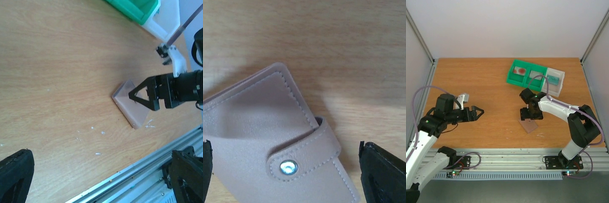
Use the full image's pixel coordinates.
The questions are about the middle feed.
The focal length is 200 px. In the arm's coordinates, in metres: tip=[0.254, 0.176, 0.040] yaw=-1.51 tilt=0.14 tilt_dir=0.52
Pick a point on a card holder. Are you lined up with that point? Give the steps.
Card holder: pixel (260, 130)
Going straight down, the gripper lands at: (286, 138)
Error right in the image ≈ -0.015 m
Error up in the image ≈ 0.005 m
Image right, in the arm's axes = (cos(yaw), sin(yaw)) = (cos(-1.51), sin(-1.51)) = (0.061, -0.998)
Image up, in the arm's axes = (-sin(yaw), cos(yaw)) = (0.998, 0.061)
Move = error right × image right + error up × image up = -0.015 × (0.061, -0.998) + 0.005 × (0.998, 0.061) = (0.004, 0.015) m
Goal = tip + move = (0.254, 0.176) + (0.004, 0.015) = (0.258, 0.191) m
Length of the move = √(0.004² + 0.015²) = 0.016 m
Lined up (within 0.02 m)? 0.016 < 0.02, so yes
